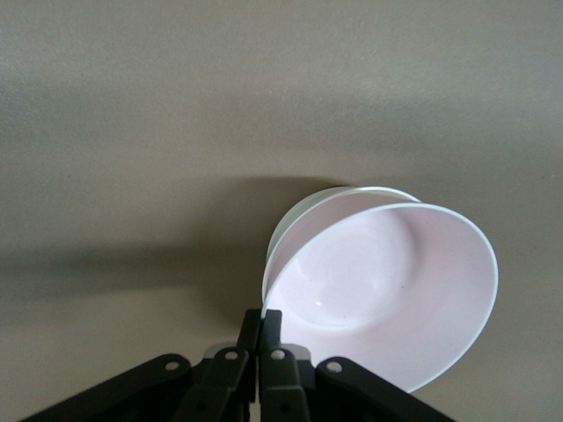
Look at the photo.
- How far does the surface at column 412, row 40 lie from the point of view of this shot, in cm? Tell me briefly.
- The surface at column 412, row 40 lies at roughly 20.6 centimetres from the camera.
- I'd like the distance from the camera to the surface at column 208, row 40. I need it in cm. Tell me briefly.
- The surface at column 208, row 40 lies at roughly 18.2 centimetres from the camera.
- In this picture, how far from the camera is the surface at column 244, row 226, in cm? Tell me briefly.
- Along the camera's viewing axis, the surface at column 244, row 226 is 21.7 centimetres out.
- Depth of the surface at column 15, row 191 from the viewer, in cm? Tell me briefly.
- Measured from the camera, the surface at column 15, row 191 is 18.2 centimetres away.
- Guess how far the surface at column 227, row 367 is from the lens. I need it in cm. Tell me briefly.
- The distance from the camera to the surface at column 227, row 367 is 11.4 centimetres.
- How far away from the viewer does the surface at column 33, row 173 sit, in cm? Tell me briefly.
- The surface at column 33, row 173 sits 18.2 centimetres from the camera.
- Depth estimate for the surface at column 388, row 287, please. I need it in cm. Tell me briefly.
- The surface at column 388, row 287 appears at a camera distance of 20.7 centimetres.
